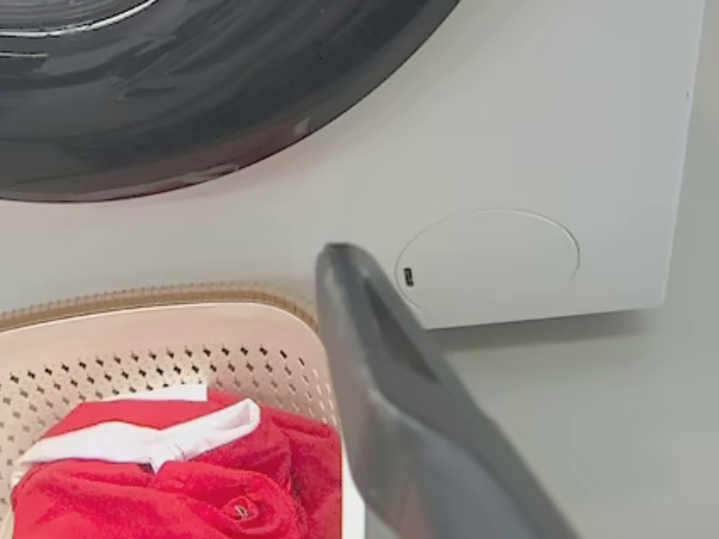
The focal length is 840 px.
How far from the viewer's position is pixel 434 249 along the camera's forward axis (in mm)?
544

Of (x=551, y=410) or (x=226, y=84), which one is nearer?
(x=226, y=84)

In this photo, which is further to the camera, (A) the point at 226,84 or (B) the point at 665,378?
(B) the point at 665,378

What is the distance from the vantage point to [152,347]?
0.509 m

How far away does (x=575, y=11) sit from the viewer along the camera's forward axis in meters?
0.439

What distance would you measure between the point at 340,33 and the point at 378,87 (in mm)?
33

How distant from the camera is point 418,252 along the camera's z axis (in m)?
0.544

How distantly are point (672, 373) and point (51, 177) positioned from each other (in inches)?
16.07

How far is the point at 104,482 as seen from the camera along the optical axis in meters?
0.471

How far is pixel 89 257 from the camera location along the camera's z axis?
20.93 inches

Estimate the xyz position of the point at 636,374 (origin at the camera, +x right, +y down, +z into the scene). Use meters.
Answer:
(0.174, 0.068, 0.588)

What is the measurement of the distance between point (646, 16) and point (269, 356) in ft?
0.883

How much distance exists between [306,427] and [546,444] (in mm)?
154

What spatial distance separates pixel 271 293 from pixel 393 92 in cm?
12.9

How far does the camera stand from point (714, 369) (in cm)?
58.2

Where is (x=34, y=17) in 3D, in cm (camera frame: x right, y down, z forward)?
(-17.0, -13.4, 41.5)

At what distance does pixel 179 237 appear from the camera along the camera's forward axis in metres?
0.523

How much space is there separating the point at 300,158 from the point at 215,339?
121mm

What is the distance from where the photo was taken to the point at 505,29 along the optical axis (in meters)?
0.442

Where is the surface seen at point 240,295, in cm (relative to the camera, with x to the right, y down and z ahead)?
(-6.9, 1.5, 48.4)
